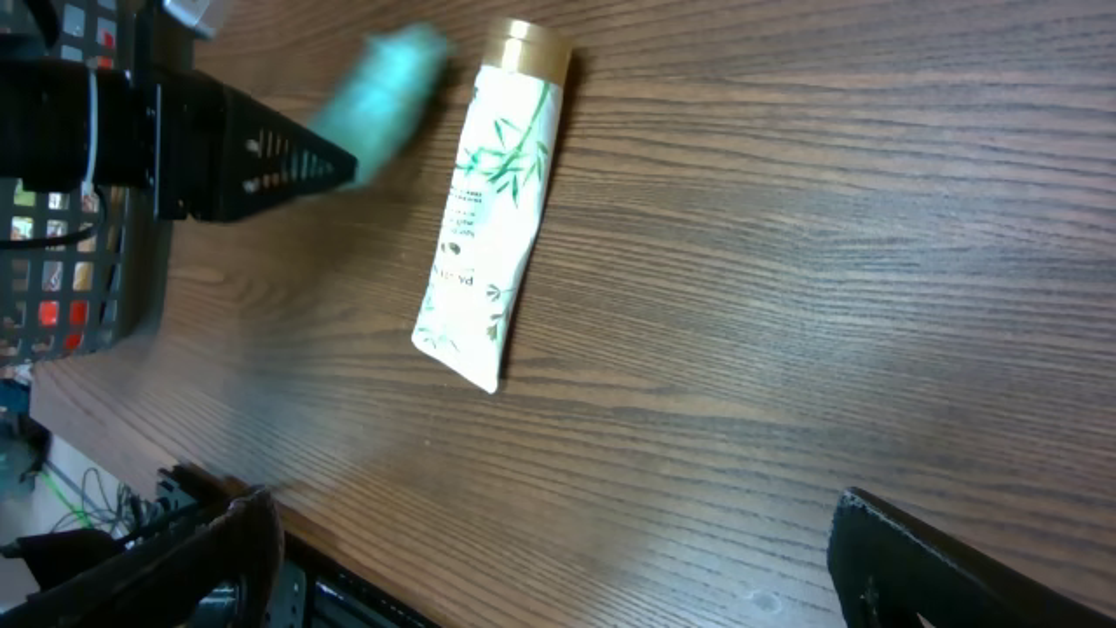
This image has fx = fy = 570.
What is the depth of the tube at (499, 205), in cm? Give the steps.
True size: about 5.4 cm
Edge pixels: (450, 193), (540, 215)
Apparent size = sqrt((540 - 450)^2 + (215 - 193)^2) = 93 px
Distance = focal length * true size / apparent size = 570 * 5.4 / 93 = 33.1 cm
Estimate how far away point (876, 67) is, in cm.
25.6
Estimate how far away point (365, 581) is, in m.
0.429
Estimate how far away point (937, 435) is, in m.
0.244
